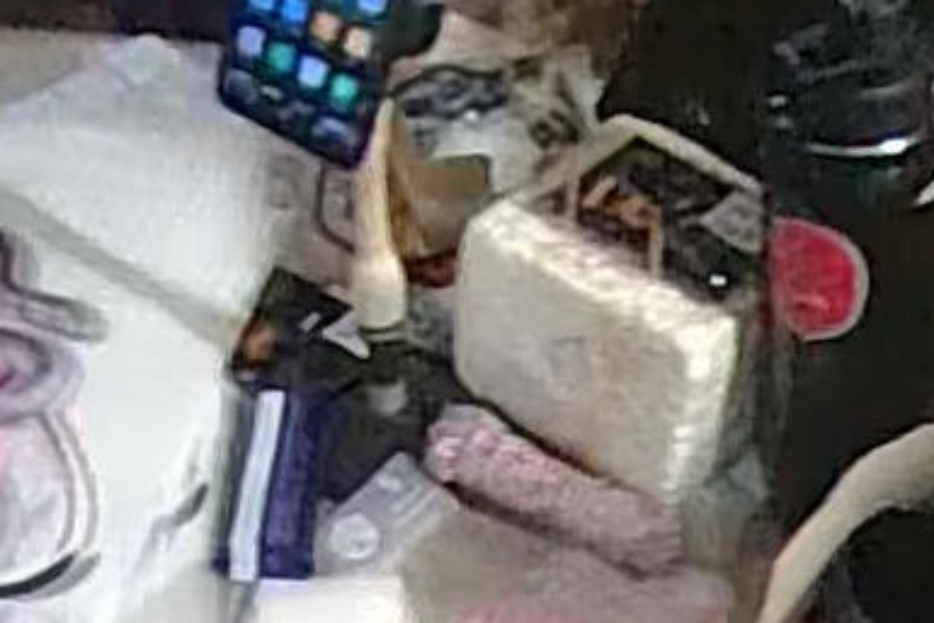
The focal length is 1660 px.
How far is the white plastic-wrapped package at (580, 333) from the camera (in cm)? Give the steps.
Endpoints: (458, 261), (738, 415)
True size ~ 15.7 cm
Size in the image = sqrt((738 - 458)**2 + (415 - 261)**2) = 320 px
Depth = focal length * true size / size in the image = 1660 * 15.7 / 320 = 81.4 cm
